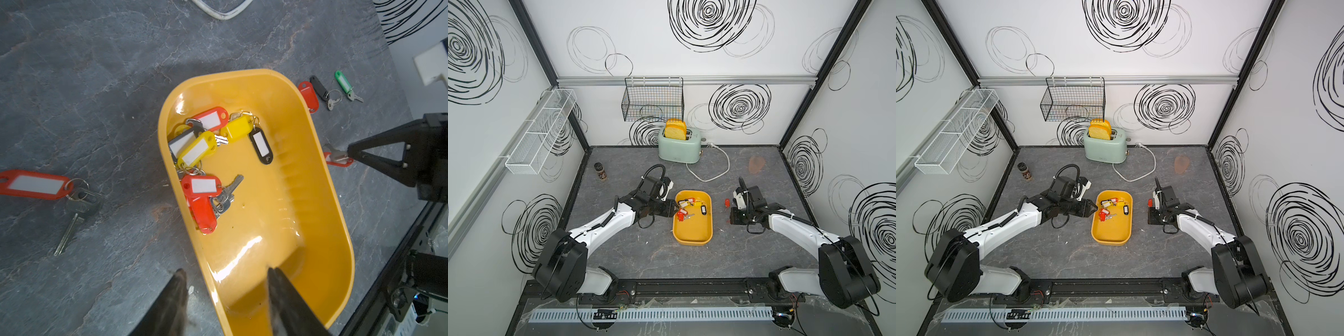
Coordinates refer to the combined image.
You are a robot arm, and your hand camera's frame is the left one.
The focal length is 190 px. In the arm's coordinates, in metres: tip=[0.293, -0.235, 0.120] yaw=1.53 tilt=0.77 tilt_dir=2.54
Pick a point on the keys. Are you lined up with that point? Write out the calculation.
Keys: pixel (197, 150)
Spot straight below the gripper: (197, 254)
Gap right in the image ≈ 0.013 m
Gap up in the image ≈ 0.085 m
Image right, in the arm's axes = (cos(yaw), sin(yaw)) = (cos(1.53), sin(1.53)) = (0.041, 0.999)
Image up, in the arm's axes = (-sin(yaw), cos(yaw)) = (-0.999, 0.041)
Move = gap right × image right + gap up × image up = 0.013 × (0.041, 0.999) + 0.085 × (-0.999, 0.041) = (-0.084, 0.016) m
New position = tip + move = (0.293, -0.235) + (-0.084, 0.016) = (0.209, -0.219) m
Length of the move = √((-0.084)² + 0.016²) = 0.086 m
Lined up (within 0.02 m)? 0.086 ≥ 0.02, so no
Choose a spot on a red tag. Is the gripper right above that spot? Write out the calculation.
Red tag: pixel (29, 184)
Spot straight below the gripper: (197, 254)
Gap right in the image ≈ -0.116 m
Gap up in the image ≈ 0.047 m
Image right, in the arm's axes = (cos(yaw), sin(yaw)) = (cos(1.53), sin(1.53)) = (0.041, 0.999)
Image up, in the arm's axes = (-sin(yaw), cos(yaw)) = (-0.999, 0.041)
Move = gap right × image right + gap up × image up = -0.116 × (0.041, 0.999) + 0.047 × (-0.999, 0.041) = (-0.052, -0.114) m
New position = tip + move = (0.293, -0.235) + (-0.052, -0.114) = (0.241, -0.349) m
Length of the move = √((-0.052)² + (-0.114)²) = 0.125 m
Lined up (within 0.02 m)? 0.125 ≥ 0.02, so no
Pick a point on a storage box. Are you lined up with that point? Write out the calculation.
Storage box: pixel (324, 233)
Spot straight below the gripper: (197, 254)
Gap right in the image ≈ 0.170 m
Gap up in the image ≈ -0.001 m
Image right, in the arm's axes = (cos(yaw), sin(yaw)) = (cos(1.53), sin(1.53)) = (0.041, 0.999)
Image up, in the arm's axes = (-sin(yaw), cos(yaw)) = (-0.999, 0.041)
Move = gap right × image right + gap up × image up = 0.170 × (0.041, 0.999) + (-0.001) × (-0.999, 0.041) = (0.008, 0.170) m
New position = tip + move = (0.293, -0.235) + (0.008, 0.170) = (0.301, -0.065) m
Length of the move = √(0.008² + 0.170²) = 0.170 m
Lined up (within 0.02 m)? 0.170 ≥ 0.02, so no
